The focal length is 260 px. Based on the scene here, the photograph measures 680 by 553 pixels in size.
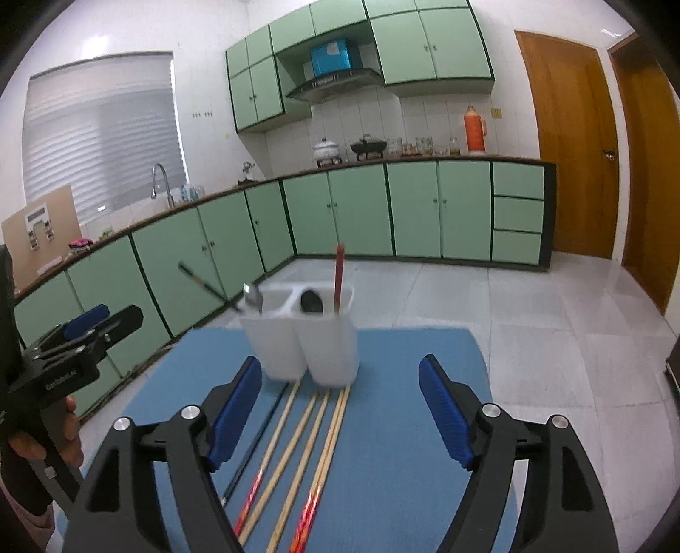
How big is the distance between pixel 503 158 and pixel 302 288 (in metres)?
1.633

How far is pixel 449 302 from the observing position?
1.371 meters

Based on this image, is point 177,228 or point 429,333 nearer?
point 429,333

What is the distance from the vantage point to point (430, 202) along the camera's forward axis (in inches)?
64.72

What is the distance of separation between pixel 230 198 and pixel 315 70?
4.512ft

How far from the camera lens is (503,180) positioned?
1325 mm

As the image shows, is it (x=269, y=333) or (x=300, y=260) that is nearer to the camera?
(x=269, y=333)

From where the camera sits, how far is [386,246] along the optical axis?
77.61 inches

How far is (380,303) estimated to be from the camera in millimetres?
1490

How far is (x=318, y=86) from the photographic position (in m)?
1.605

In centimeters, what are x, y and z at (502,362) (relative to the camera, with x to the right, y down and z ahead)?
(67.8, 30.3, 90.5)

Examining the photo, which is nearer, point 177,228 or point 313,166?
point 177,228

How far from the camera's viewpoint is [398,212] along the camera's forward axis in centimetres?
179.4

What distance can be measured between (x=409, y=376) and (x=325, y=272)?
5.633 ft

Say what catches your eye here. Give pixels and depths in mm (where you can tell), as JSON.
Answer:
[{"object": "red chopstick", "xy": [339, 272]}, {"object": "white two-compartment holder", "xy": [308, 345], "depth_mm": 310}, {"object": "pale tiled floor", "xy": [531, 323], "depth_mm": 1055}, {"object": "black spoon", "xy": [311, 302], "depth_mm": 340}, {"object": "metal spoon", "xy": [254, 298], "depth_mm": 351}, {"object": "black chopstick", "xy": [203, 284]}]

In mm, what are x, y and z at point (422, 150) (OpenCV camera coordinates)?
(576, -974, 1585)

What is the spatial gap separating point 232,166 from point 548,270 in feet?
9.503

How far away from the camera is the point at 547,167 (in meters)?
1.122
